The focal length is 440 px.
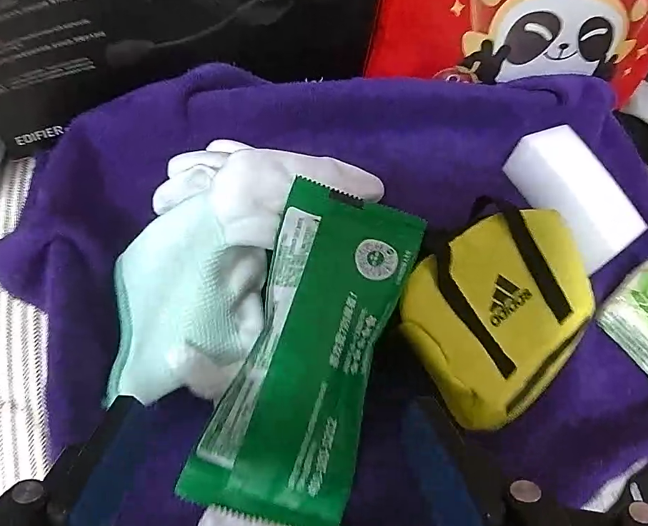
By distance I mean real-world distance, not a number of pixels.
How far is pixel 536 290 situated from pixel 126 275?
0.577ft

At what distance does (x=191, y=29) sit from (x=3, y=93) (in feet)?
0.328

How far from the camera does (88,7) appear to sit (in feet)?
0.484

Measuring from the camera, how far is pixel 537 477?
0.157 metres

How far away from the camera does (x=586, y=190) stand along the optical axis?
0.676 feet

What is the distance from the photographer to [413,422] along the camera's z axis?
0.108 metres

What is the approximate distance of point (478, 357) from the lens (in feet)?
0.517

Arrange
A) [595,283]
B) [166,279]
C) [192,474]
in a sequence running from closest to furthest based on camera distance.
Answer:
[192,474] < [166,279] < [595,283]

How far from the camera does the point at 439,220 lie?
21.5 cm

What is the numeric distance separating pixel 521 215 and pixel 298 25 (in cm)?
13.8

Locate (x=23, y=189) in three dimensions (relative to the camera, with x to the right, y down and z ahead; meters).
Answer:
(-0.163, -0.043, 0.198)

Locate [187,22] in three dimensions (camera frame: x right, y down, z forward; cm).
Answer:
(-6.0, -11.2, 17.4)

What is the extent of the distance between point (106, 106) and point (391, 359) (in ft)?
0.565

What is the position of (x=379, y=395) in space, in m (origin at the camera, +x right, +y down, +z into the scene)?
(0.023, 0.053, 0.170)

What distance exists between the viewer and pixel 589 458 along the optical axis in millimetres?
159

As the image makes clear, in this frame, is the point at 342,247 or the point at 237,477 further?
the point at 342,247

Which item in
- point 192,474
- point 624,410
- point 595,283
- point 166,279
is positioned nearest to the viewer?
point 192,474

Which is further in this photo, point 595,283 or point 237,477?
point 595,283

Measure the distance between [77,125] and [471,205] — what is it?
201 millimetres

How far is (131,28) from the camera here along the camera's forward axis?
16.5cm

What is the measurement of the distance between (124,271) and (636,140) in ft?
1.226

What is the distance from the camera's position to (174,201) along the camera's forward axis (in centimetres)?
16.5

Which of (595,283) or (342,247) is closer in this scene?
(342,247)
